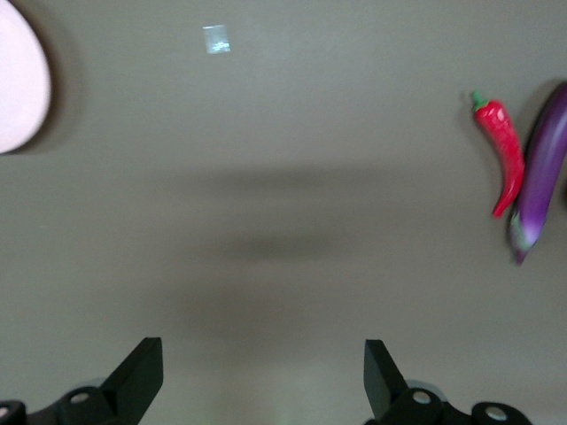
Input: In which direction, left or right, would the eggplant at column 547, row 143 need to slide to be horizontally centred in this wrist-camera image?
Output: Left
Input: With the red chili pepper at column 491, row 114 held still, would the gripper need to move right to line up with it? (yes/no)
Output: Yes
